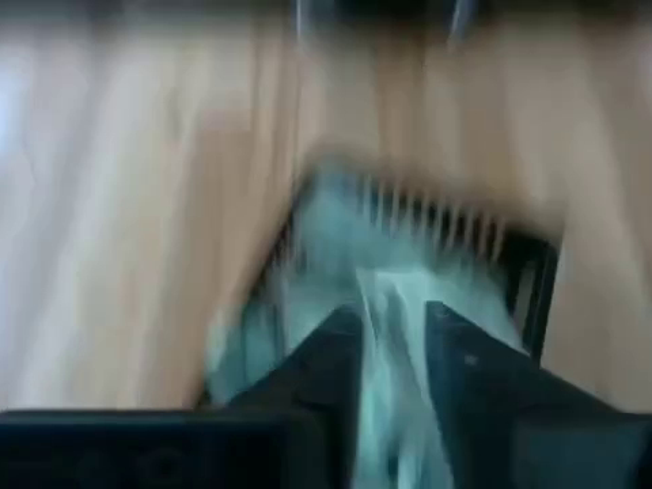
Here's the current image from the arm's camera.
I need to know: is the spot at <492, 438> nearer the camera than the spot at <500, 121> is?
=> yep
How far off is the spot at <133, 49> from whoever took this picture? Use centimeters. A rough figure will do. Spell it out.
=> thirty-four centimetres
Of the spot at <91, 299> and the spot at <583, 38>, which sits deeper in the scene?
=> the spot at <583, 38>
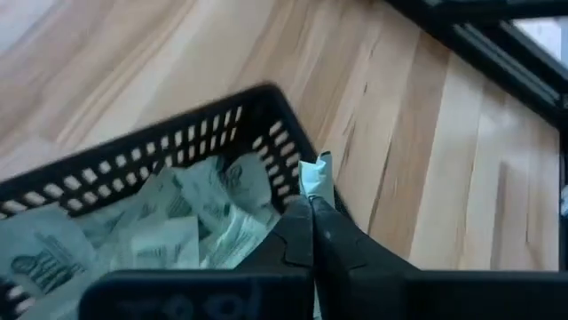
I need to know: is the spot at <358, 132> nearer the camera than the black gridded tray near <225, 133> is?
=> nope
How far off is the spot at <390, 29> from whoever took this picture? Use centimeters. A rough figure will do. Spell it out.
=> twenty-eight centimetres
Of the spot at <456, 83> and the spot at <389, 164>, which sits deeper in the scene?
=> the spot at <456, 83>
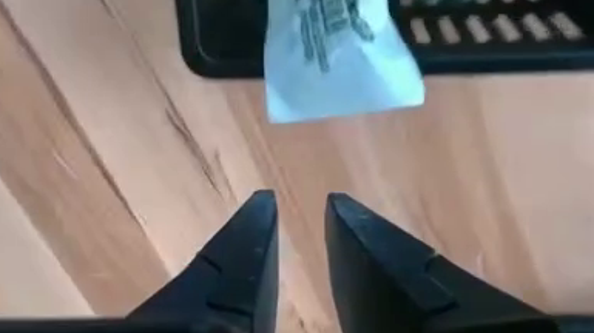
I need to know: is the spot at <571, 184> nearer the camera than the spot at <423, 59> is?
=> nope
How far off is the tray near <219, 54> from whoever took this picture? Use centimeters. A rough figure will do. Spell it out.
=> eleven centimetres
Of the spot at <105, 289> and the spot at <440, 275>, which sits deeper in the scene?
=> the spot at <105, 289>
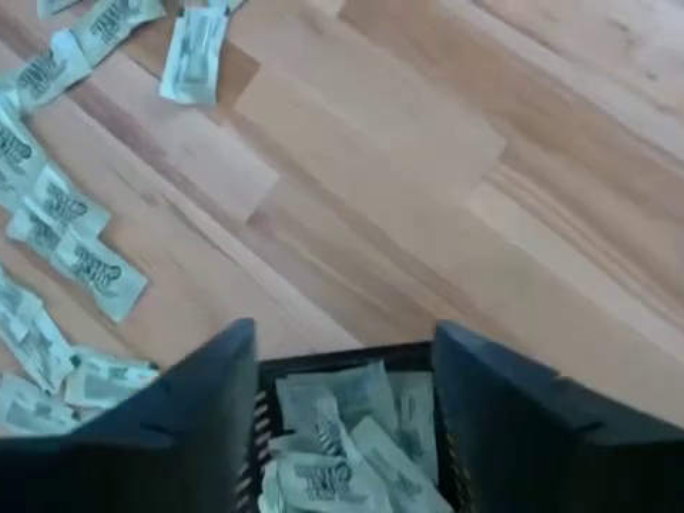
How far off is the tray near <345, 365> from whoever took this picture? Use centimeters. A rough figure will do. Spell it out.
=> twenty-three centimetres
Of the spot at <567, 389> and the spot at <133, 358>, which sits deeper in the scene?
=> the spot at <133, 358>
